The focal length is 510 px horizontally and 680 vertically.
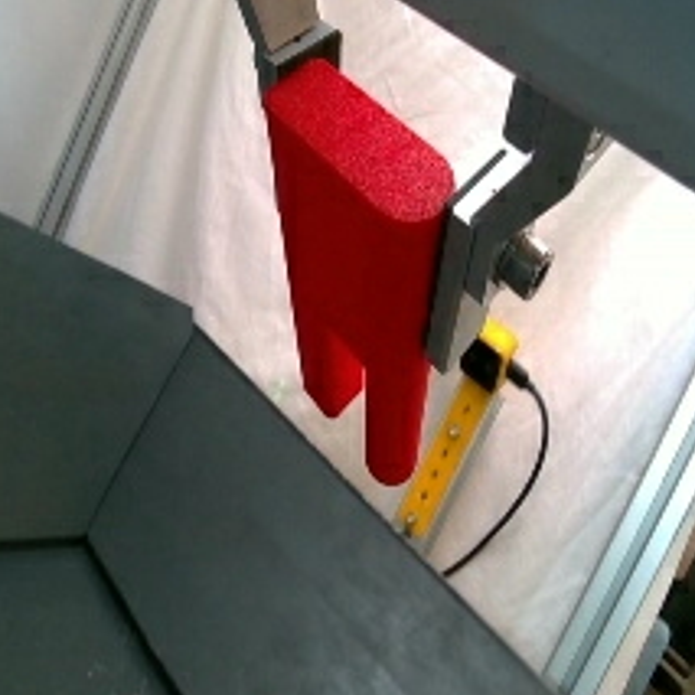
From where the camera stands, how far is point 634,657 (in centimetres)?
45.7

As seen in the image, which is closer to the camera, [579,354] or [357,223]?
[357,223]

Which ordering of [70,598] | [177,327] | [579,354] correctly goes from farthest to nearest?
[177,327] → [579,354] → [70,598]

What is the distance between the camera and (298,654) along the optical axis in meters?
0.398

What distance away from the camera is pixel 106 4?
0.890m

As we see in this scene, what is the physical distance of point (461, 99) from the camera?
64.2 centimetres

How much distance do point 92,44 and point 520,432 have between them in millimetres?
863

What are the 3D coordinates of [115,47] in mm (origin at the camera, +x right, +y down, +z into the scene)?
(-403, -392, 884)

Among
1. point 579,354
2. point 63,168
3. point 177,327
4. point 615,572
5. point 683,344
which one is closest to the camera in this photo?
point 615,572

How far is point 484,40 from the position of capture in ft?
0.250

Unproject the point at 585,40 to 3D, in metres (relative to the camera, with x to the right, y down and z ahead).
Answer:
(0.030, -0.029, 0.065)

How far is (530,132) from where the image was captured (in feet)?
0.319

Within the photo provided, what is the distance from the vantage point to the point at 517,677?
0.400 meters

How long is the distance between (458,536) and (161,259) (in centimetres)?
55.5

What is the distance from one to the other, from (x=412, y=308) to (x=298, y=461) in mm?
403

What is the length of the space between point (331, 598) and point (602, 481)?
27.0cm

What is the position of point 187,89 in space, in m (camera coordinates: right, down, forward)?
(-0.260, -0.315, 0.832)

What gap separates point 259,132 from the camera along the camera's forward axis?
0.757 m

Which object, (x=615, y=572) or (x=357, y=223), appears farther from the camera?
(x=615, y=572)

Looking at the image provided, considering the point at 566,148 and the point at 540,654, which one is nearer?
the point at 566,148

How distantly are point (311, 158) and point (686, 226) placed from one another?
52.1 centimetres

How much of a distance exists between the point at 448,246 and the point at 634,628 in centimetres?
46.0

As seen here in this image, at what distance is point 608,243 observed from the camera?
539 millimetres
